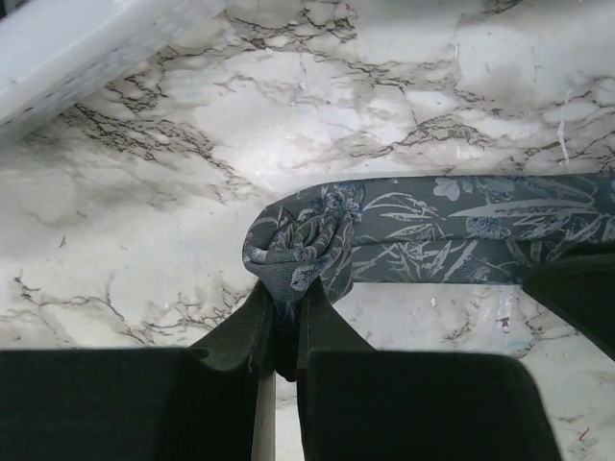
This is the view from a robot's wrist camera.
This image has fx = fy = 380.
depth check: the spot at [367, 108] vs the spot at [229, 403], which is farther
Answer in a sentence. The spot at [367, 108], it's more distant.
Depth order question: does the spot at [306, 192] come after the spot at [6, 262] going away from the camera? No
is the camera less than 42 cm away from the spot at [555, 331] Yes
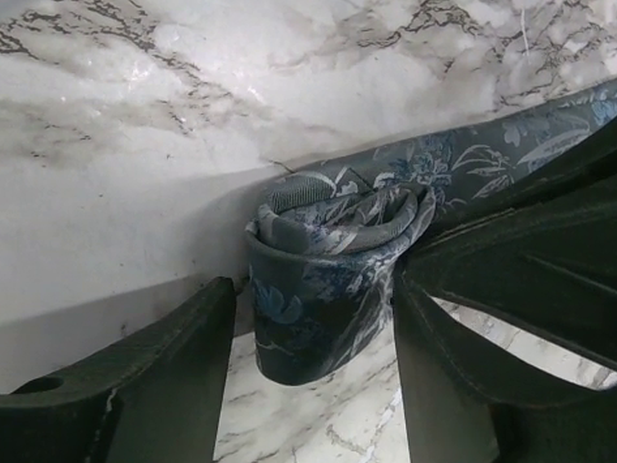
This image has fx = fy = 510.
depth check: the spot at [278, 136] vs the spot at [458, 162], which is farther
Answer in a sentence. The spot at [458, 162], it's more distant.
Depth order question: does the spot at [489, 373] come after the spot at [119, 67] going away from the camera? No
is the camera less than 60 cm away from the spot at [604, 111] Yes
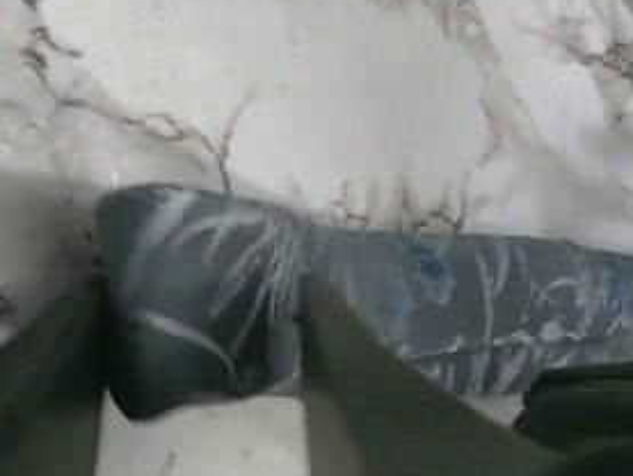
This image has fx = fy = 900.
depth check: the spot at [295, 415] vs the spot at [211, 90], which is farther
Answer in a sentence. The spot at [295, 415], it's more distant.
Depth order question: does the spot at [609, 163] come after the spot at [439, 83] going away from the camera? Yes
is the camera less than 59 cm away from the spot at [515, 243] Yes
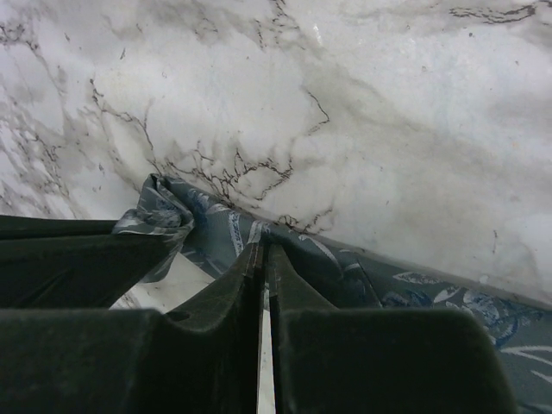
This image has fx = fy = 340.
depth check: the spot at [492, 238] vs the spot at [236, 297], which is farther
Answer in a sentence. The spot at [492, 238], it's more distant.
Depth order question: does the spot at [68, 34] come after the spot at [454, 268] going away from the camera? Yes
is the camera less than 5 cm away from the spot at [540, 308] No
